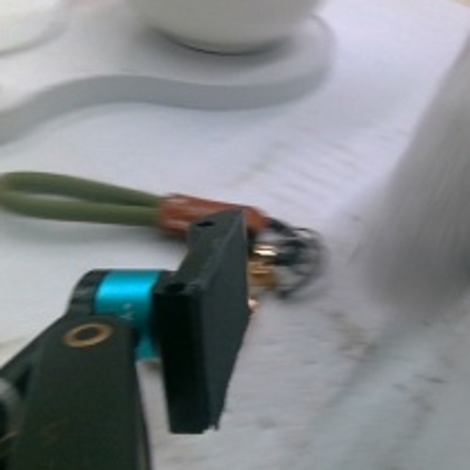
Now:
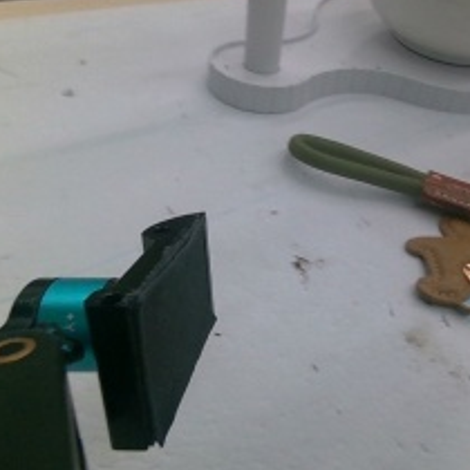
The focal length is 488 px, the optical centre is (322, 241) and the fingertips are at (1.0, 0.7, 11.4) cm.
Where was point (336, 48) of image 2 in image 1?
[79, 52]
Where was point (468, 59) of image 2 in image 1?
[241, 46]
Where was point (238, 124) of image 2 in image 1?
out of view
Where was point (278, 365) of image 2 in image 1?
out of view
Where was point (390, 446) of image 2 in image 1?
out of view
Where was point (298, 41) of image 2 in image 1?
[29, 50]
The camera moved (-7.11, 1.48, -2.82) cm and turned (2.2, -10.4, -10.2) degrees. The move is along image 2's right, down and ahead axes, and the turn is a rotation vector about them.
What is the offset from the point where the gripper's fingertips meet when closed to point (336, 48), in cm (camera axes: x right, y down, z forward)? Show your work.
Same point in image 1: (79, 52)
Lens distortion: small
Without the rotation = (79, 52) rotated by (-2.2, 10.4, 10.2) degrees = (215, 55)
Disparity in x = 215 - 336 = -121 px
Pixels from centre = 215 - 322 = -107 px
Depth = (focal length * move right - pixels from centre * move ahead) / disparity = (488 * (-7.11) - (-107) * (-2.82)) / (-121) = (-3469.68 - 301.74) / (-121) = -3771.42 / (-121) = 31.2 cm
Right of the camera ≈ 0.9 cm
Down from the camera ≈ -12.5 cm
Offset = (right, down, depth) - fingertips = (0.9, -12.5, 31.2) - (1.0, 0.7, 11.4) = (-0.1, -13.2, 19.8) cm
Between the fingers? no
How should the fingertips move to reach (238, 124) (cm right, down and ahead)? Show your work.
Same point in image 1: out of view, so can't triangulate
Depth ≈ 25.1 cm
Right of the camera = (x - centre x) * depth / focal length = (238 - 322) * 25.1 / 488 = -4.3 cm
Down from the camera = (y - centre y) * depth / focal length = (124 - 241) * 25.1 / 488 = -6.0 cm
Offset = (right, down, depth) - fingertips = (-4.3, -6.0, 25.1) - (1.0, 0.7, 11.4) = (-5.3, -6.7, 13.7) cm
Between the fingers? no
